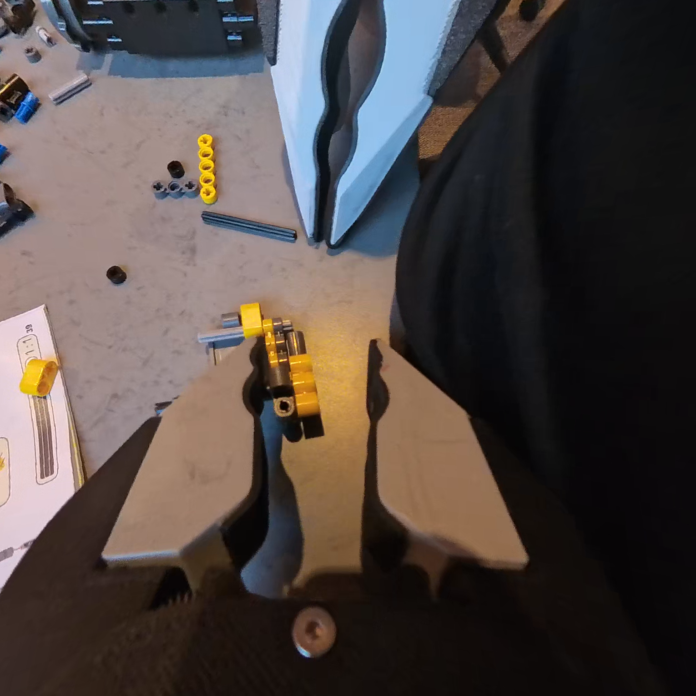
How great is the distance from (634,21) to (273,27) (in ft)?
0.396

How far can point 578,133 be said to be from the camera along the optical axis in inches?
3.18

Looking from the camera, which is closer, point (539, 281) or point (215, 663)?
point (215, 663)

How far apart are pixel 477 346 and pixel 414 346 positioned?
0.110ft

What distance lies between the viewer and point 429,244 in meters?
0.139

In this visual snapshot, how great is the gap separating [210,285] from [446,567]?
0.149 metres

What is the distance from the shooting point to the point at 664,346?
67 mm

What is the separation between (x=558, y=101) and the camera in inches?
3.34

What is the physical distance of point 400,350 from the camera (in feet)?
0.528

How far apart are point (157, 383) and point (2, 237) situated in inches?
4.57

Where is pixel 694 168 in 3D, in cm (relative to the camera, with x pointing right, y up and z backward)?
(5.3, 2.7, -6.4)

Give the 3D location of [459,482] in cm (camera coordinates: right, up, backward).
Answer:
(2.2, -2.8, -7.6)

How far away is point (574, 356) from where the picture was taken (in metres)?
0.081

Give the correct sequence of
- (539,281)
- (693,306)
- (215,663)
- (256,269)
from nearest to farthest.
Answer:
(215,663) < (693,306) < (539,281) < (256,269)

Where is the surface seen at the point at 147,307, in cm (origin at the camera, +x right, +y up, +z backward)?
(-9.4, 1.8, -16.3)

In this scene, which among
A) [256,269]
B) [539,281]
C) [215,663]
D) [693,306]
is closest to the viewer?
[215,663]

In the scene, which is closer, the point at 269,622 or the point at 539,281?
the point at 269,622

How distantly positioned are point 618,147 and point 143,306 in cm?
17.0

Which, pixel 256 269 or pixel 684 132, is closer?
pixel 684 132

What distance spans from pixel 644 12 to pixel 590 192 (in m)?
0.026

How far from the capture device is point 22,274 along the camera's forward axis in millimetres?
167

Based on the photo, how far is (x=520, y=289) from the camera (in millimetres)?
94

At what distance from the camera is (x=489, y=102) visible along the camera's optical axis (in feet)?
0.396
